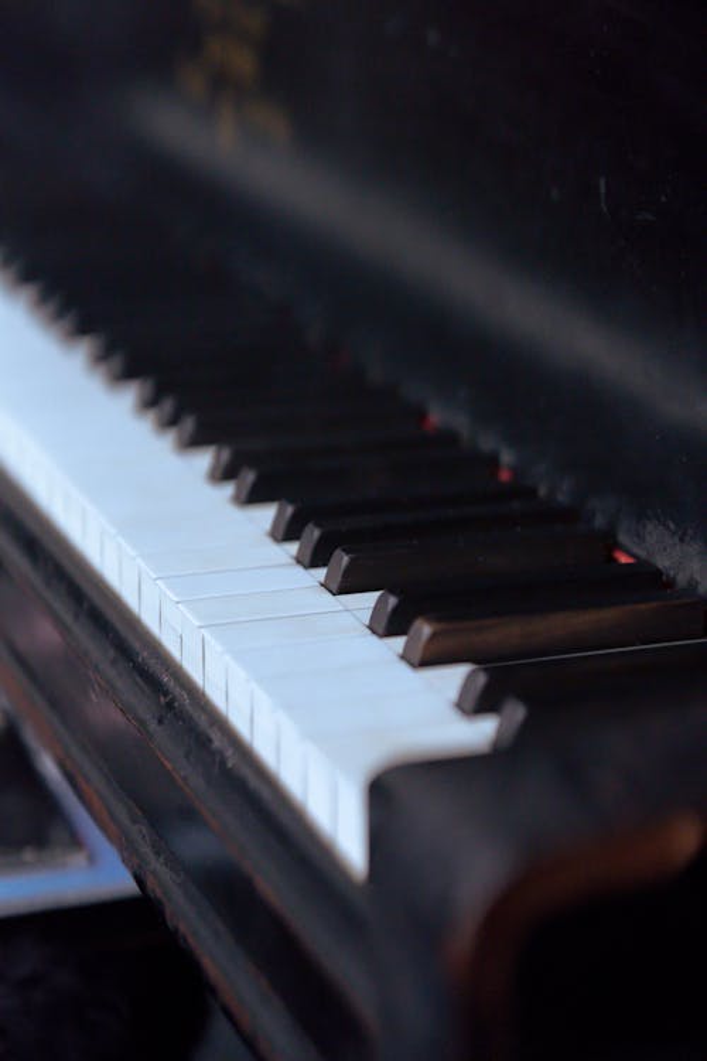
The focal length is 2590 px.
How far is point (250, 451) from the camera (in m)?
0.85
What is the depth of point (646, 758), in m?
0.58
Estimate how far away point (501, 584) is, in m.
0.72
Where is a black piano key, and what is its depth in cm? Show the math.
Location: (508, 590)
Edge pixels: (372, 613), (658, 570)
Apparent size = sqrt((658 - 372)**2 + (613 - 570)**2) = 289 px
Real size ~ 8.0 cm
Depth = focal length * real size / apparent size = 2590 * 8.0 / 289 = 71.7 cm
